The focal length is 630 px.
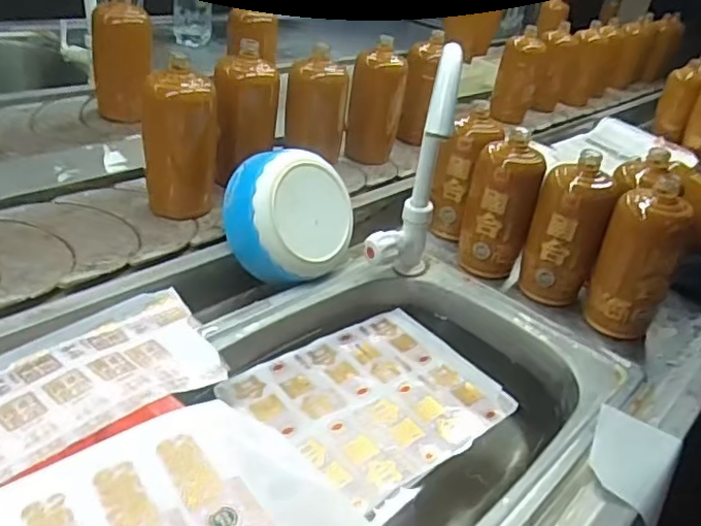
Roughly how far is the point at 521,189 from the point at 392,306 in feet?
0.706

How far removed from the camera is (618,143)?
1.302 metres

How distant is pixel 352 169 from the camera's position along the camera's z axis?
96.4 centimetres

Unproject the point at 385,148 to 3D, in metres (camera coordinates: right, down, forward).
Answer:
(0.056, -0.186, 1.013)

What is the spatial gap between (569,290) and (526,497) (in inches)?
12.84

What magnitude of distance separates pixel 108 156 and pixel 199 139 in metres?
0.189

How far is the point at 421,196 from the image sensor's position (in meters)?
0.743

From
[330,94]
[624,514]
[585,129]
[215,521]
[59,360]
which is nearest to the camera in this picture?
[215,521]

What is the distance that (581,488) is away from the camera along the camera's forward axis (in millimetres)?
522

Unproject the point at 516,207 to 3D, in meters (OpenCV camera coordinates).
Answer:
(0.205, -0.068, 0.766)

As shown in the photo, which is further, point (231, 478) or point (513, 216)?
point (513, 216)

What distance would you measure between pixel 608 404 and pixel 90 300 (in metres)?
0.522

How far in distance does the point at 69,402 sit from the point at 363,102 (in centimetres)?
63.4

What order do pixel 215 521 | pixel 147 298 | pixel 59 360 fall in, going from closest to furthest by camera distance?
pixel 215 521 → pixel 59 360 → pixel 147 298

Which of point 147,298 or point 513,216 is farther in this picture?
point 513,216

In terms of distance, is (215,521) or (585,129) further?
(585,129)

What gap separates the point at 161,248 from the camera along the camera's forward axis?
27.87 inches

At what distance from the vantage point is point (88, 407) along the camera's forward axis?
521mm

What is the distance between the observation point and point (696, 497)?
1.362m

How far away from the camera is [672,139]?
4.555ft

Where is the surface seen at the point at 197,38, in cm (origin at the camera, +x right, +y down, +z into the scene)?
(-37.0, -54.3, 152.0)

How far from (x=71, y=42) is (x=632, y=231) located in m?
1.077

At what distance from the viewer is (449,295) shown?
0.781m
